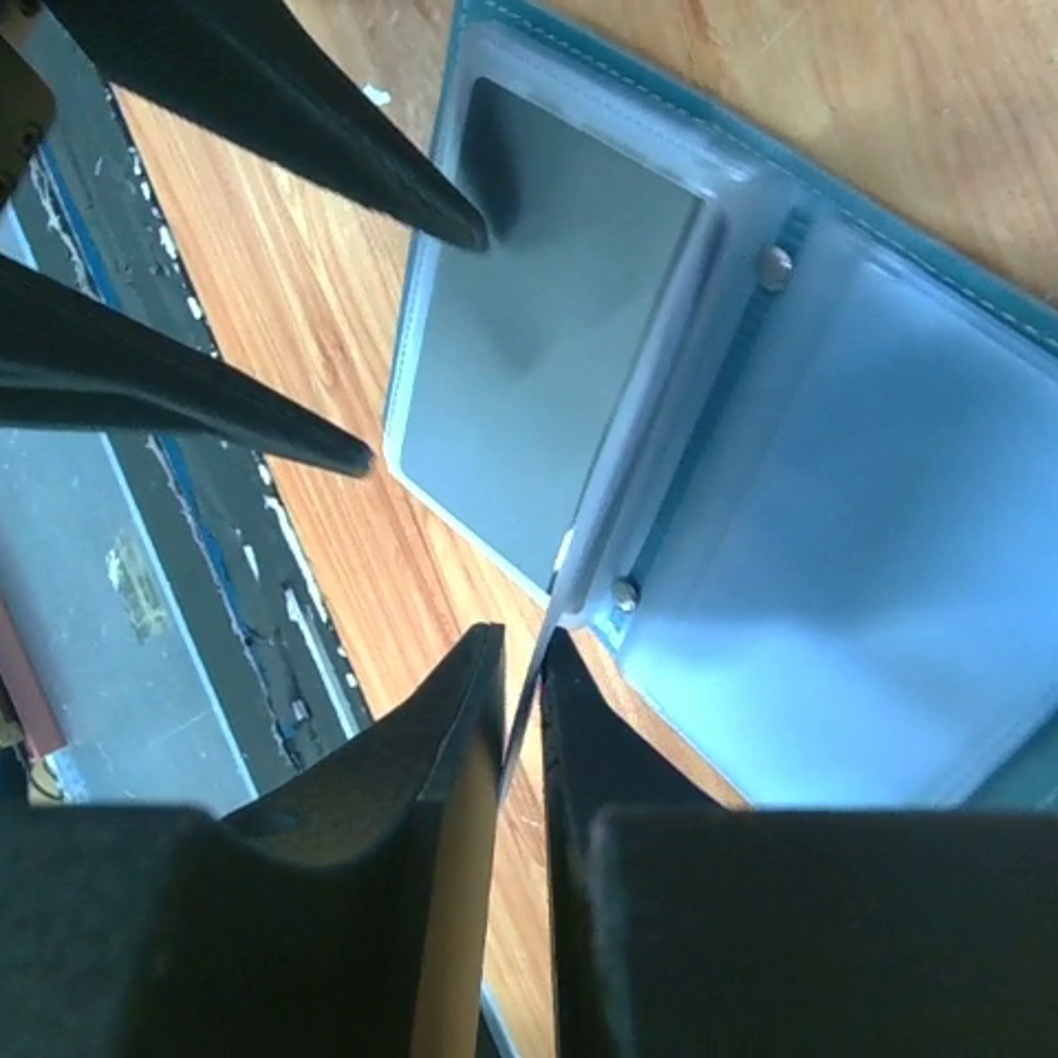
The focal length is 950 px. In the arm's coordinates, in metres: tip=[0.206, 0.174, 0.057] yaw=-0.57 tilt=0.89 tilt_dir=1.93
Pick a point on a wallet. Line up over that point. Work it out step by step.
Wallet: at (944, 545)
Going straight down, the gripper lands at: (664, 577)
Error right in the image ≈ 0.050 m
Error up in the image ≈ 0.022 m
Image right, in the arm's axes = (cos(yaw), sin(yaw)) = (cos(-0.57), sin(-0.57)) = (0.842, -0.540)
Image up, in the arm's axes = (-sin(yaw), cos(yaw)) = (0.540, 0.842)
Move = error right × image right + error up × image up = 0.050 × (0.842, -0.540) + 0.022 × (0.540, 0.842) = (0.054, -0.008) m
Goal = tip + move = (0.206, 0.174) + (0.054, -0.008) = (0.260, 0.166) m
Length of the move = √(0.054² + (-0.008)²) = 0.055 m
Lined up before moving (within 0.02 m)? 0.055 ≥ 0.02, so no
